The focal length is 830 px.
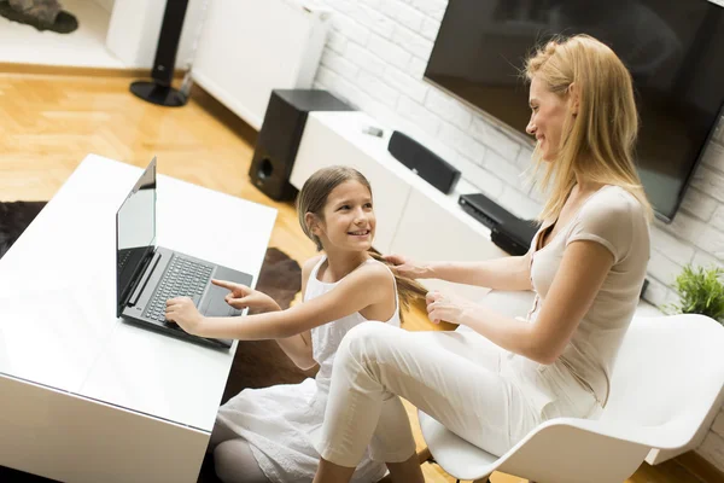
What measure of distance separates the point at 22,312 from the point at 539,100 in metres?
1.19

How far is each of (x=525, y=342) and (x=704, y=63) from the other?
1.40 meters

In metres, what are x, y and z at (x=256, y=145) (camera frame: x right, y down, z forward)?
(-0.49, -0.45, 3.86)

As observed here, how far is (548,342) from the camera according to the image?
1.59 m

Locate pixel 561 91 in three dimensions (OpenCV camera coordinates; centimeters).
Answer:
(40, -30, 167)

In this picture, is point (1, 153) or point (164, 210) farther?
point (1, 153)

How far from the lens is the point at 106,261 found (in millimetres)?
2111

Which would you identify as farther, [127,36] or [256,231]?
[127,36]

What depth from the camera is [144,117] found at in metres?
4.14

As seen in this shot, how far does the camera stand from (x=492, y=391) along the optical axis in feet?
5.42

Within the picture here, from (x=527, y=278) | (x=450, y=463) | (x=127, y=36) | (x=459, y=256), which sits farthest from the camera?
(x=127, y=36)

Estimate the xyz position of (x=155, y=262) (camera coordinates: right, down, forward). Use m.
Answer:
(-0.52, 0.05, 2.09)

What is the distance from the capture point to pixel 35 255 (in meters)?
2.01

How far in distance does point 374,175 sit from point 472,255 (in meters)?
0.62

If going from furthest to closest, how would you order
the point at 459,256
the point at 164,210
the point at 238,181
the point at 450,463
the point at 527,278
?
1. the point at 238,181
2. the point at 459,256
3. the point at 164,210
4. the point at 527,278
5. the point at 450,463

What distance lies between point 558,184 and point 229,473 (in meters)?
0.99

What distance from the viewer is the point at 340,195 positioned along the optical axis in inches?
74.6

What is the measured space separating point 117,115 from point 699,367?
316cm

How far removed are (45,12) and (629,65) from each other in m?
3.31

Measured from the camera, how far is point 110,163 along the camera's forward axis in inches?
103

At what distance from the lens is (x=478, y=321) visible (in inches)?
67.6

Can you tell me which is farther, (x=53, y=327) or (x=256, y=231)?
(x=256, y=231)

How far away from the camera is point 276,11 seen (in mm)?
3994
